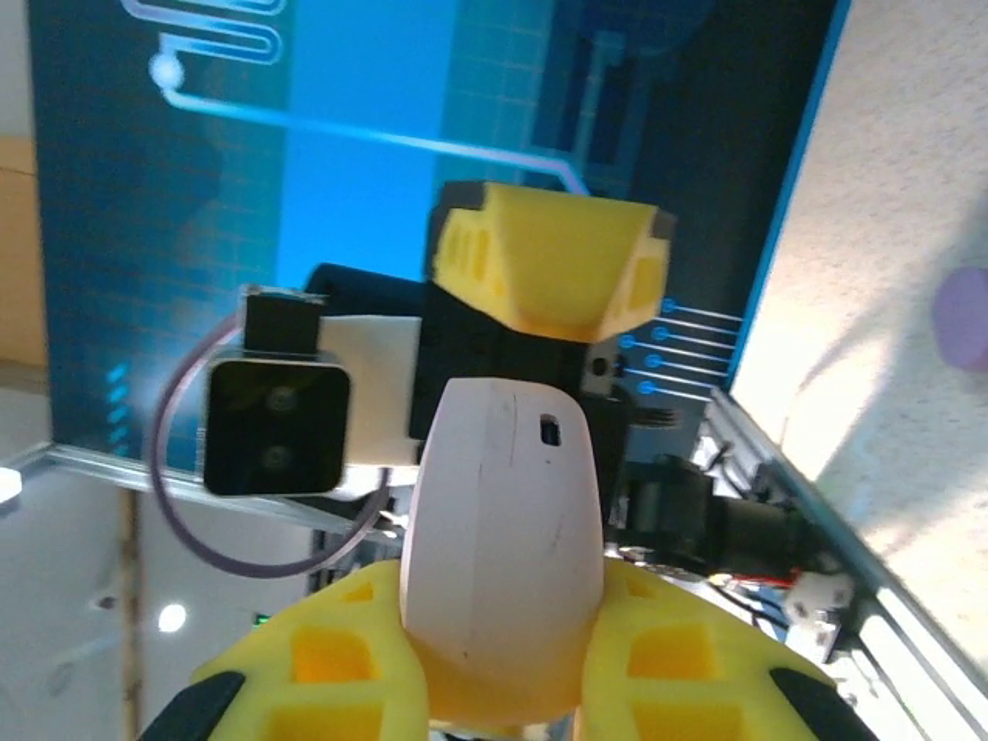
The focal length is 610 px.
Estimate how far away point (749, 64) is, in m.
0.682
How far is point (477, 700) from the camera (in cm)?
5.7
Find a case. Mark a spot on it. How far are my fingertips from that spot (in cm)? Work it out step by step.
Where the fingertips would meet: at (505, 601), depth: about 9.3 cm
Case: at (502, 531), depth: about 7.7 cm
Ahead = object depth - fingertip depth = 7.7 - 9.3 = -1.6 cm
Right of the fingertips: about -0.1 cm
Down from the fingertips: about -1.5 cm
Distance = sqrt(ahead^2 + right^2 + down^2) = sqrt((-1.6)^2 + (-0.1)^2 + (-1.5)^2) = 2.2 cm
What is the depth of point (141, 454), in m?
0.896
